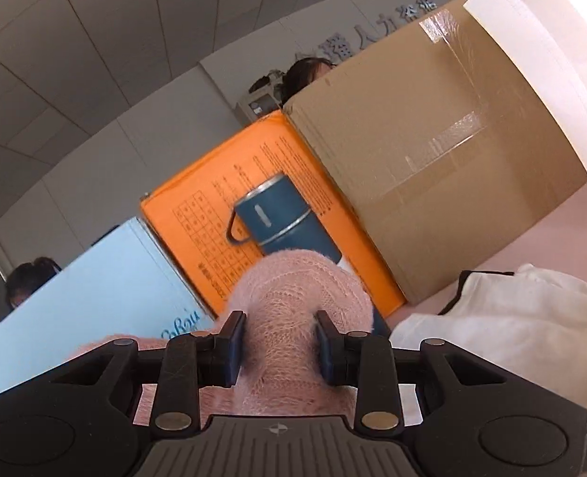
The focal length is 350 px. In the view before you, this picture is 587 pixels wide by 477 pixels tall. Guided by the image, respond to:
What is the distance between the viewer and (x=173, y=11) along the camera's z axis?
235.3cm

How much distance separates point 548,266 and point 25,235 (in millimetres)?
4497

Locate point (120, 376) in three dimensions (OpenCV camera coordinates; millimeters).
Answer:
(-39, 32, 69)

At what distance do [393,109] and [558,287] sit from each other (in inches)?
9.21

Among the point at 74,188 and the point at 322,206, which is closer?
the point at 322,206

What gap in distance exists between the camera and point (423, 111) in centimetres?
33.3

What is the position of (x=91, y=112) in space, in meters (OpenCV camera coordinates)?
(-2.025, -1.278, 2.967)

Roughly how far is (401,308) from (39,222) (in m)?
4.203

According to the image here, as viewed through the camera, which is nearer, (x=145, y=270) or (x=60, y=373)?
(x=60, y=373)

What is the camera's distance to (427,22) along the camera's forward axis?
0.308 m

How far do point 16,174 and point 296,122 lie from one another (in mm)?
3764

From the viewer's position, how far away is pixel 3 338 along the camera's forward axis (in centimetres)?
28.5

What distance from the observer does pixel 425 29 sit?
12.22 inches

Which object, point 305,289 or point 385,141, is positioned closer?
point 305,289

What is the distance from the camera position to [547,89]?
0.233 meters

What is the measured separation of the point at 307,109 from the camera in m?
0.349

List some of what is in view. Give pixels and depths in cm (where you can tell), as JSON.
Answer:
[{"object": "white bag", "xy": [579, 63]}, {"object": "white garment", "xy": [522, 322], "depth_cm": 22.2}, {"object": "blue flask", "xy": [282, 223], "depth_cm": 31.8}, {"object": "brown carton", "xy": [428, 148], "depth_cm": 34.2}, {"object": "orange box", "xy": [249, 185]}]

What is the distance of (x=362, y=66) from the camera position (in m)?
0.331
